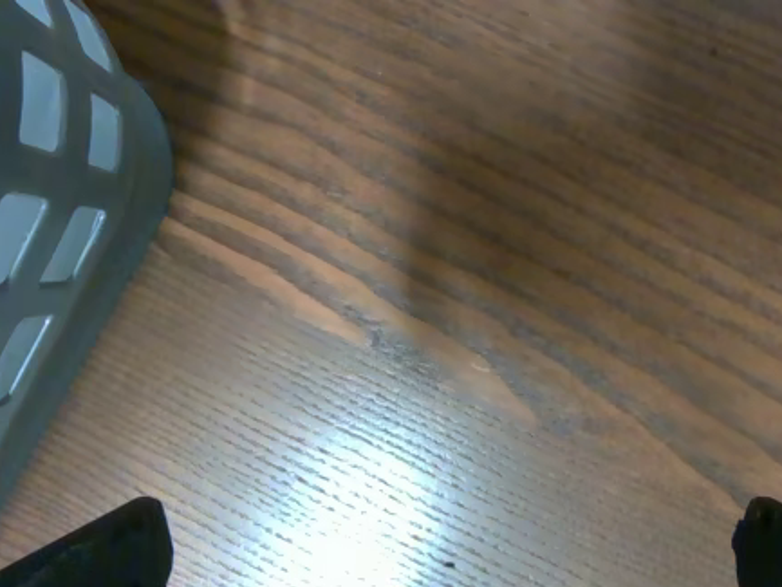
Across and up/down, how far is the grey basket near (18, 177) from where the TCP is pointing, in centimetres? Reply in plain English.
Just 8.9 cm to the left and 4.7 cm up.

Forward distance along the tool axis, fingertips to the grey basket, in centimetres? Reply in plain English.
5.2 cm ahead.

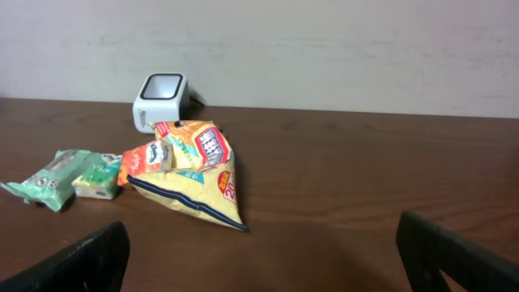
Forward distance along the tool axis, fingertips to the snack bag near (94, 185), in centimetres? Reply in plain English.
21.1 cm ahead.

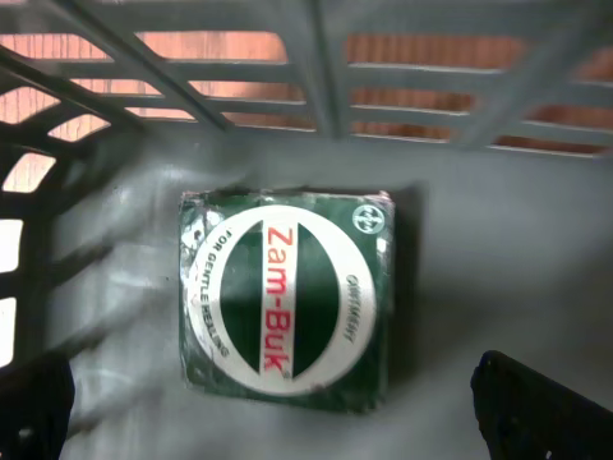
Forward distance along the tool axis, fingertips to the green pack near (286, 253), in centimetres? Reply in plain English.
4.0 cm ahead.

